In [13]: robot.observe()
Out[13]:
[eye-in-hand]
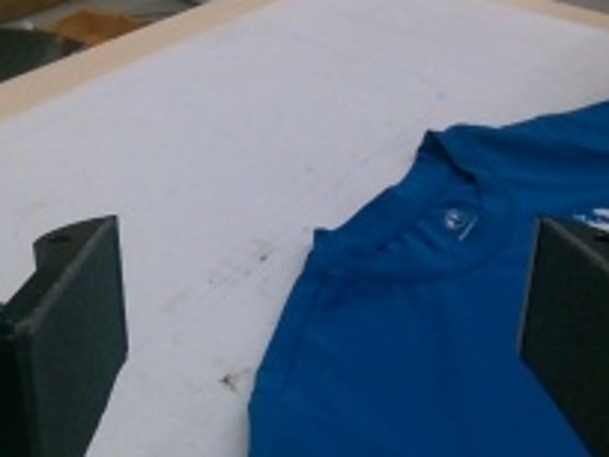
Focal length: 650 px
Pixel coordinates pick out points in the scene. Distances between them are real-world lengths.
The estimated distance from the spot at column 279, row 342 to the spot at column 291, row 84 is 24.5 centimetres.
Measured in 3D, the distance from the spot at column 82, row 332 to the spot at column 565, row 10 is 62.9 centimetres.
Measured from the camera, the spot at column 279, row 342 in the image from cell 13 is 26.6 centimetres away.
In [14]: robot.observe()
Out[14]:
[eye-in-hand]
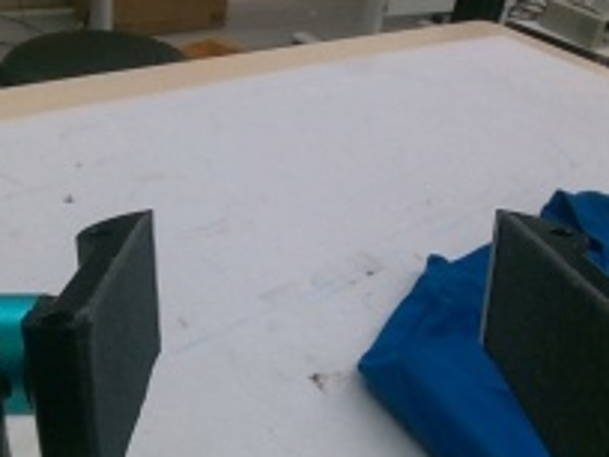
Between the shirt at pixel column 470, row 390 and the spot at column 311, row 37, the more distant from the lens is the spot at column 311, row 37.
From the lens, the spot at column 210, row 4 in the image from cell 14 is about 250.2 centimetres away.
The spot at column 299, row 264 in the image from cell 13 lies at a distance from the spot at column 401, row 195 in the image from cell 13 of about 7.8 centimetres.
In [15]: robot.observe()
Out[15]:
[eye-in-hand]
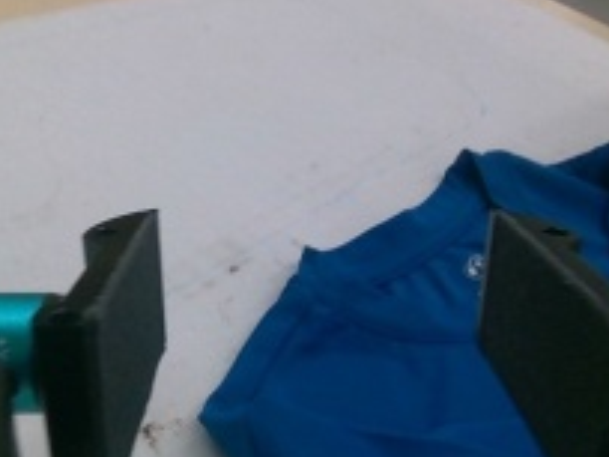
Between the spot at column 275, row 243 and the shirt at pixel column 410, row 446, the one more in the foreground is the shirt at pixel column 410, row 446.
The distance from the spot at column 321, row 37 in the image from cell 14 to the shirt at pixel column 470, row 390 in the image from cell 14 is 256.4 centimetres.
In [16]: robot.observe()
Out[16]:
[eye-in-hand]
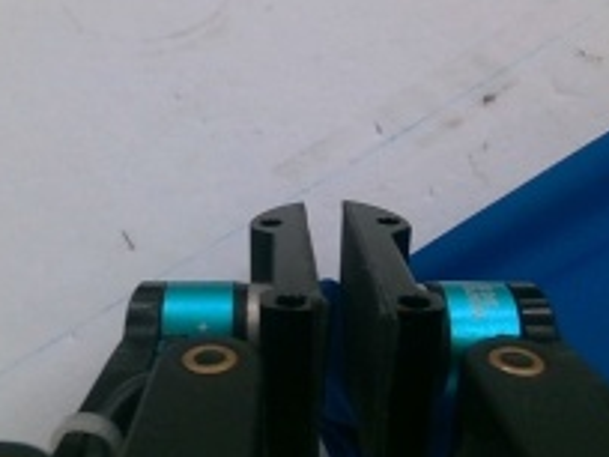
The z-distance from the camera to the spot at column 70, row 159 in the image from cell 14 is 34.4 centimetres.
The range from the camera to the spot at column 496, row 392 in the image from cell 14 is 25.2 centimetres.
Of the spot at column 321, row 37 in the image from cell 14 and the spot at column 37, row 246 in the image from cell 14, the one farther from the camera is the spot at column 321, row 37 in the image from cell 14.
